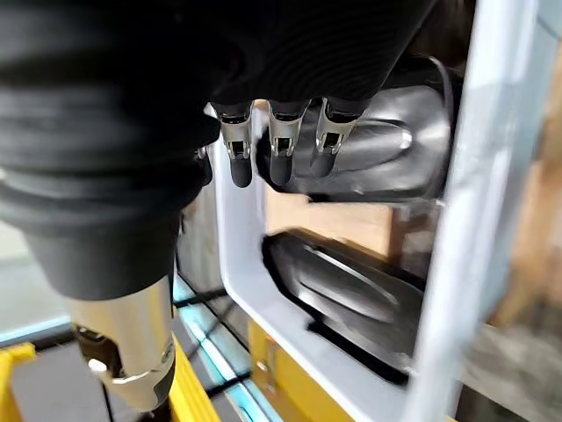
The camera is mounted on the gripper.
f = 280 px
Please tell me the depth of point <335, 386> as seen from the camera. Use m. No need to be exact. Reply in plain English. From where the picture was taken, point <335, 386> is about 0.35 m away.
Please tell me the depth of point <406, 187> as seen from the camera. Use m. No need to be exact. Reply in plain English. From where the picture was taken, point <406, 187> is about 0.28 m away.
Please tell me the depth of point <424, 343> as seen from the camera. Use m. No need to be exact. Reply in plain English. From where the picture was taken, point <424, 343> is about 0.24 m away.
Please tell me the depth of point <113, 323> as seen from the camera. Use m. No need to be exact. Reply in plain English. From where the picture was taken, point <113, 323> is about 0.07 m away.
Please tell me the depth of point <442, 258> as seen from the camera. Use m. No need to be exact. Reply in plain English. From where the picture was taken, point <442, 258> is about 0.21 m away.
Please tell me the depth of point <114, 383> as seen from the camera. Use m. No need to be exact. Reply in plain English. From where the picture was taken, point <114, 383> is about 0.08 m away.
